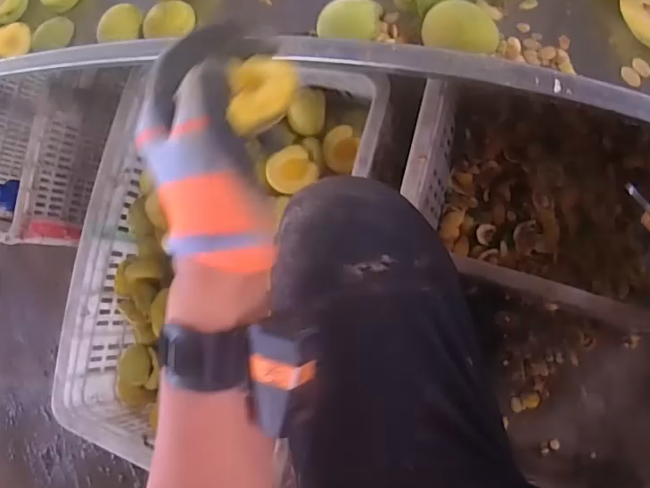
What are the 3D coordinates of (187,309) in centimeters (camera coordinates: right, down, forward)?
(-7.1, 3.3, 27.9)

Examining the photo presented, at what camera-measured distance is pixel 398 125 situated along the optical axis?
717 millimetres

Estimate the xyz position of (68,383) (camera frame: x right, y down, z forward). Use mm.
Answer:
(-365, 183, 700)

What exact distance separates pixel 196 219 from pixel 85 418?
555mm

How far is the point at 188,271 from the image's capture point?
0.280 meters

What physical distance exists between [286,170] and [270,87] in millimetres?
346

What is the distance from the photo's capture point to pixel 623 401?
2.381 feet

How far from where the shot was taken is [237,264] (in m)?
0.281

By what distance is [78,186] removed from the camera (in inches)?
34.68

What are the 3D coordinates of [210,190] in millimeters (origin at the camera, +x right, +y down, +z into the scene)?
(-56, -28, 267)

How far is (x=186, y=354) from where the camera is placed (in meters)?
0.285

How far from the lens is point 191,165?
265 millimetres

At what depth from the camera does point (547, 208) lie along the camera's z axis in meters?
0.674

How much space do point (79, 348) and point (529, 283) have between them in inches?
23.21

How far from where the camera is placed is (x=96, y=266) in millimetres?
711
